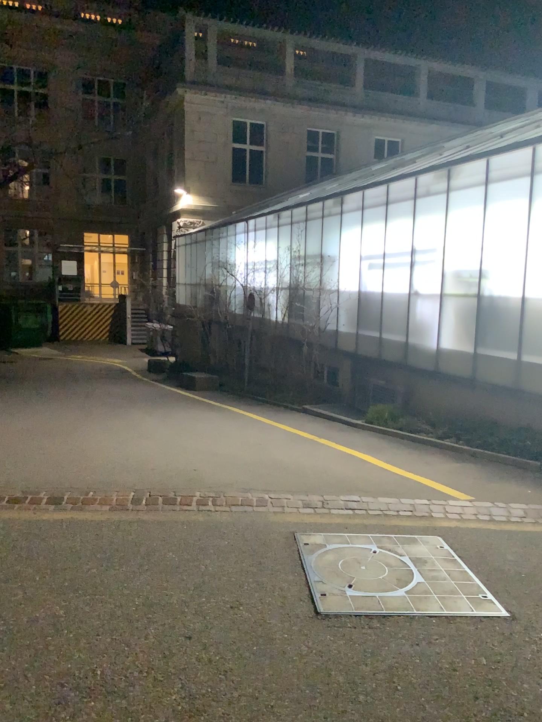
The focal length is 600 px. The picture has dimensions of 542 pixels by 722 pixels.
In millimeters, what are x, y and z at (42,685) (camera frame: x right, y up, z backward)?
(-967, -1414, -2547)

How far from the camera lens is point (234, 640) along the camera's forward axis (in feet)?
9.68

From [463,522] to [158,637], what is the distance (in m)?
2.62

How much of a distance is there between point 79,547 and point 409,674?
2.22 m

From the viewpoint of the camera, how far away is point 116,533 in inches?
164

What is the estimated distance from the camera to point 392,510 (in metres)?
4.74

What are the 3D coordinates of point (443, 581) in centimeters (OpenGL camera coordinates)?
(106, -139, -365)

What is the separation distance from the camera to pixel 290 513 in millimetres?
4672

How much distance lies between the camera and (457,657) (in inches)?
114

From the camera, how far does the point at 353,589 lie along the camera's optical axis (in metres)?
3.50

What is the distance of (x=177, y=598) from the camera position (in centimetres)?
333

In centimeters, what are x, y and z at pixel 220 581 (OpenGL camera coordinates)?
(-29, -135, -355)

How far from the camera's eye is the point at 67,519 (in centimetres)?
436

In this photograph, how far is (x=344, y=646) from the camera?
9.66ft
